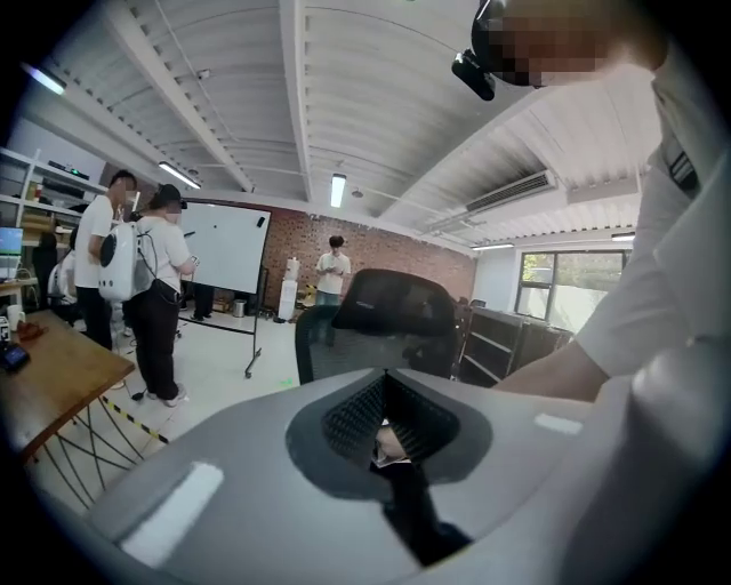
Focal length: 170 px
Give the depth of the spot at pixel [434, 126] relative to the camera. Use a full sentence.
The z-distance from the camera to the spot at pixel [434, 126] is 147 centimetres.
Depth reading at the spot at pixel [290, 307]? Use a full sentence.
In this image, the depth of the spot at pixel [290, 307] is roughly 318 centimetres.
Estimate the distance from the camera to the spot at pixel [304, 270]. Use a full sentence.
Measured from the camera, the spot at pixel [304, 270] is 338 centimetres away.
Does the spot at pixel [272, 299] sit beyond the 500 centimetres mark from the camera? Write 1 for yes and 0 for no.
0
